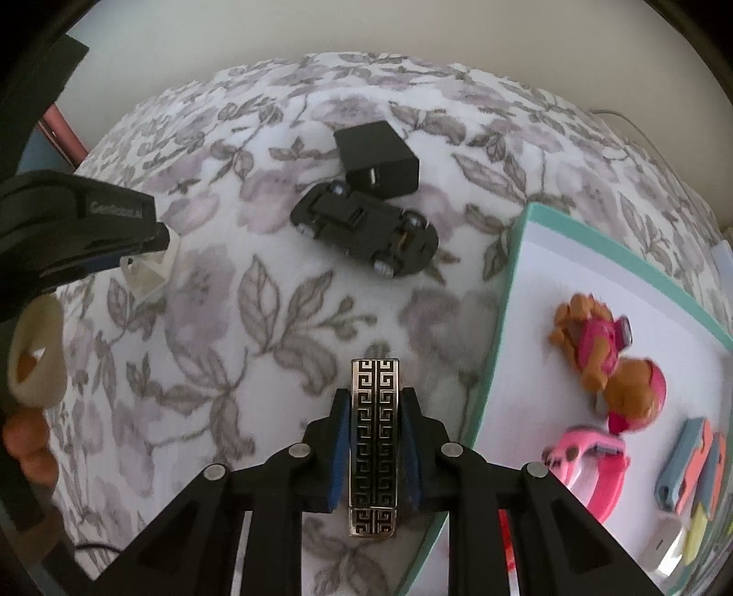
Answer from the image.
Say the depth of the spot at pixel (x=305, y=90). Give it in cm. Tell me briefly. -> Along the camera's viewing axis, the spot at pixel (x=305, y=90) is 22.4 centimeters out.
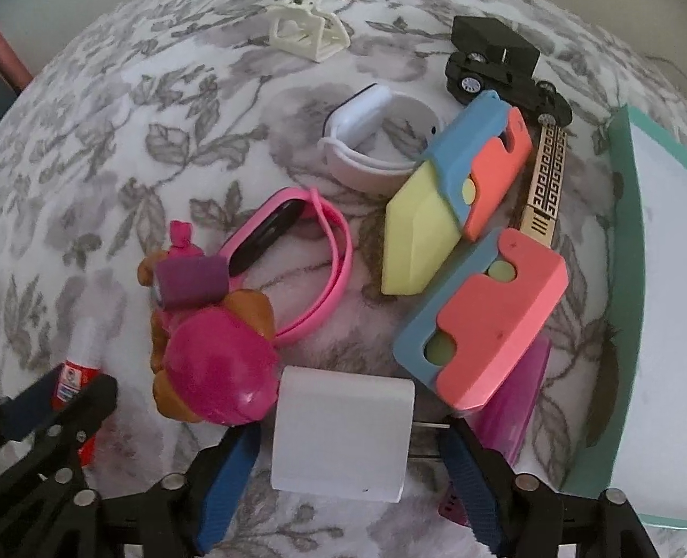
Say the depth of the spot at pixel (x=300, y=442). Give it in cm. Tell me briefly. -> Along the camera's viewing axis, the spot at pixel (x=300, y=442) is 9.0 centimeters out.
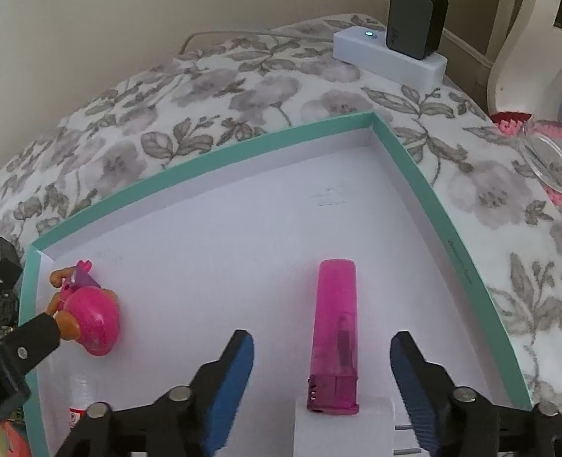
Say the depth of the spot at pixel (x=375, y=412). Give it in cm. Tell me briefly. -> Along the camera's viewing axis, the spot at pixel (x=375, y=412) is 10.0 centimeters out.
